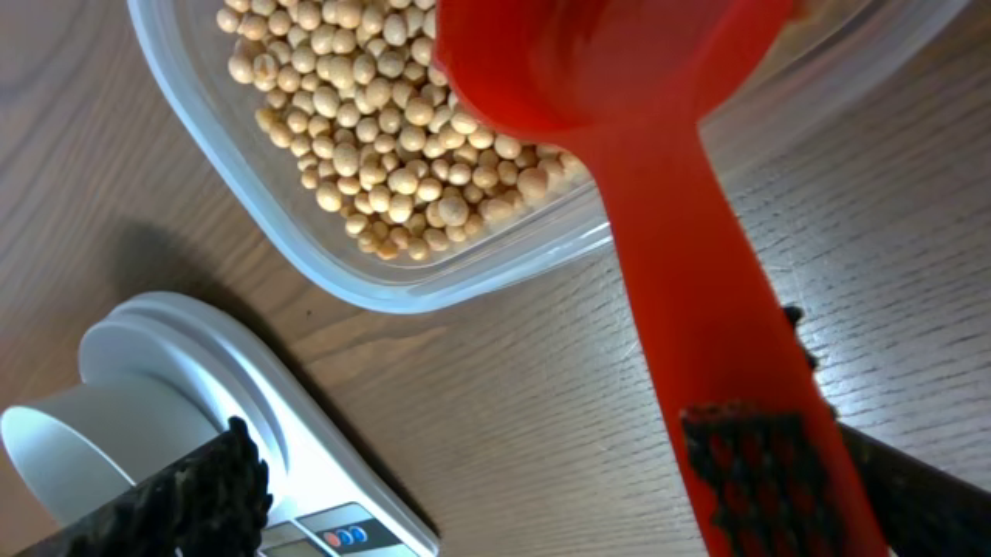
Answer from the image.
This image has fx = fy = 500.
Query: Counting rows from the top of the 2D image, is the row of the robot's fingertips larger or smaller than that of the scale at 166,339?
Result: larger
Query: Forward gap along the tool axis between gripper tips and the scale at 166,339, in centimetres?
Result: 13.7 centimetres
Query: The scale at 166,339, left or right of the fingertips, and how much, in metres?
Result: 0.160 metres to the left
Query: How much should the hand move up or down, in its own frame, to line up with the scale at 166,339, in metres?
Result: 0.059 metres down
